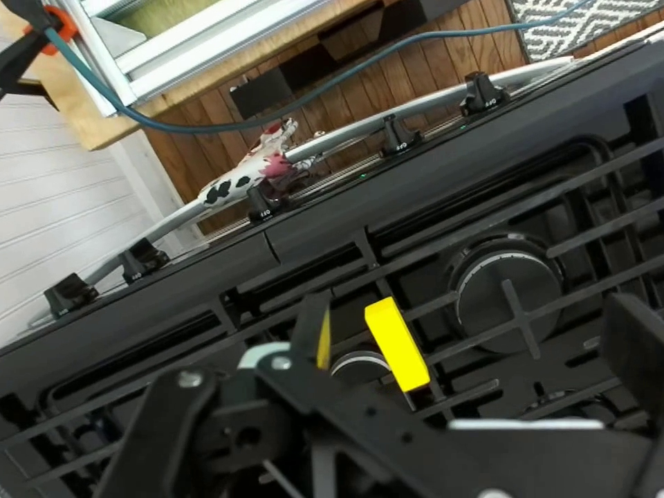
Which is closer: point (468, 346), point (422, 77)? I'd say point (468, 346).
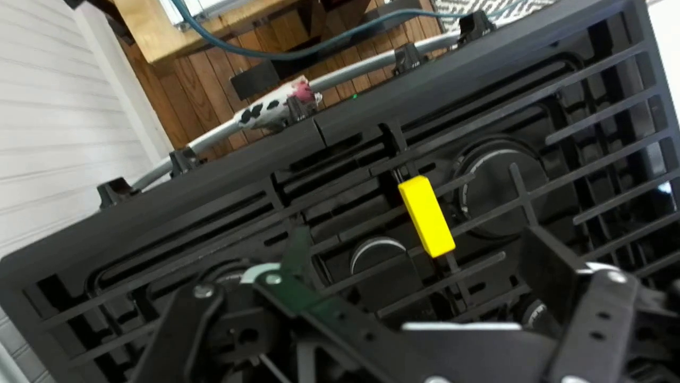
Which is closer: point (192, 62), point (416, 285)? I'd say point (416, 285).
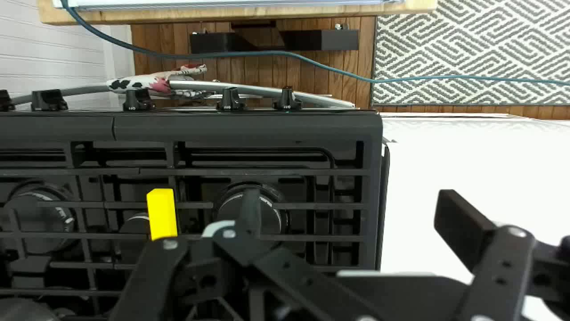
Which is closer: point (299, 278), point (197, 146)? I'd say point (299, 278).
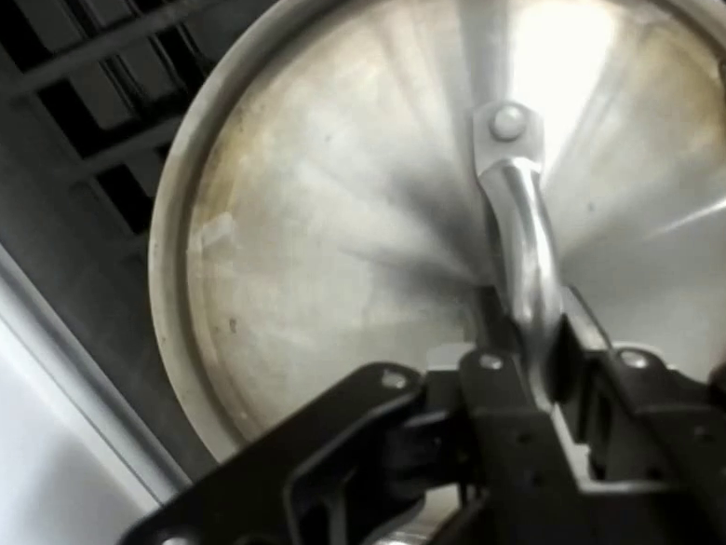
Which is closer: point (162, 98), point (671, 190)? I'd say point (671, 190).
